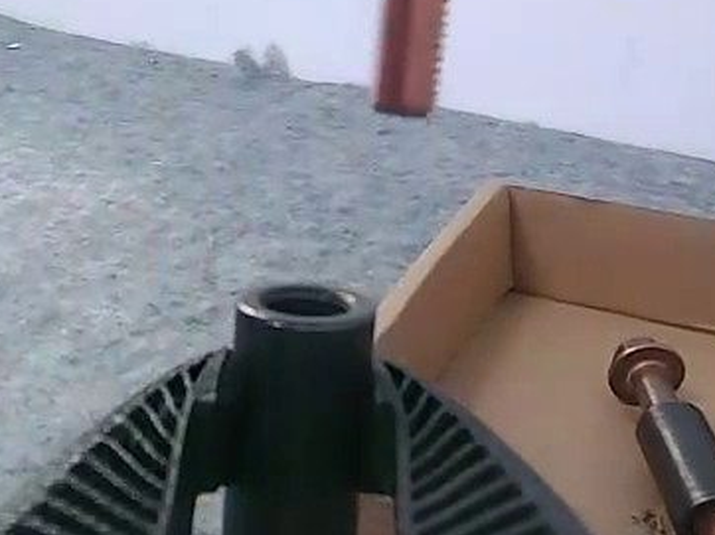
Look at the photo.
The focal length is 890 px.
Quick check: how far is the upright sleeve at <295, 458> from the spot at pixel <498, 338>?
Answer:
Estimated: 17.5 centimetres.
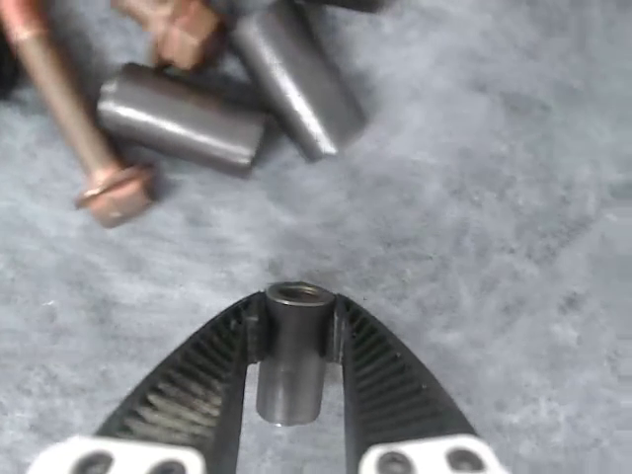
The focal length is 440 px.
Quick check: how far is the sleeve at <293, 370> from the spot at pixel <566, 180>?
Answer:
Estimated: 8.8 centimetres.
